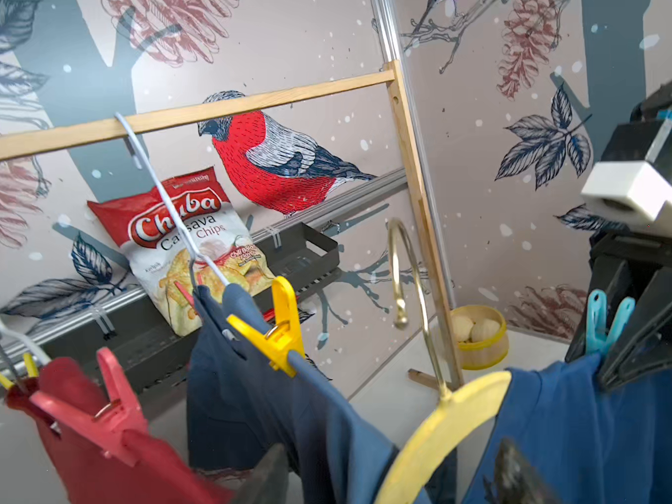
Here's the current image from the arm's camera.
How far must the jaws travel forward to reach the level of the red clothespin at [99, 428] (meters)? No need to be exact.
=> The approach-axis offset between the TCP and the red clothespin at [99, 428] is 0.04 meters.
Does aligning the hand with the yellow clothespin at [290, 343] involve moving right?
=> No.
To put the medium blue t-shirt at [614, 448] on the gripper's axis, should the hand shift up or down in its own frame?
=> For pointing at the medium blue t-shirt at [614, 448], the required vertical shift in the tool frame is down.
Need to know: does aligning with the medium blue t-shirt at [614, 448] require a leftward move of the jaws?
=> No.
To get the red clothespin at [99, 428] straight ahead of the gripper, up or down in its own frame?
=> For pointing at the red clothespin at [99, 428], the required vertical shift in the end effector's frame is down.
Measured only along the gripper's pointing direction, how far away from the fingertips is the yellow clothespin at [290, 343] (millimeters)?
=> The approach depth from the fingertips to the yellow clothespin at [290, 343] is about 62 millimeters.
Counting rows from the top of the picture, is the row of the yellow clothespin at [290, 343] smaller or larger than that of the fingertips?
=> The row number is smaller for the yellow clothespin at [290, 343].
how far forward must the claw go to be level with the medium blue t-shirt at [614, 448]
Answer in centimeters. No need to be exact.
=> Along where the gripper points, the separation between its tips and the medium blue t-shirt at [614, 448] is 9 centimeters.
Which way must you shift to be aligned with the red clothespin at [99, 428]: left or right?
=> To bring the tool in line with the red clothespin at [99, 428], nudge it left.
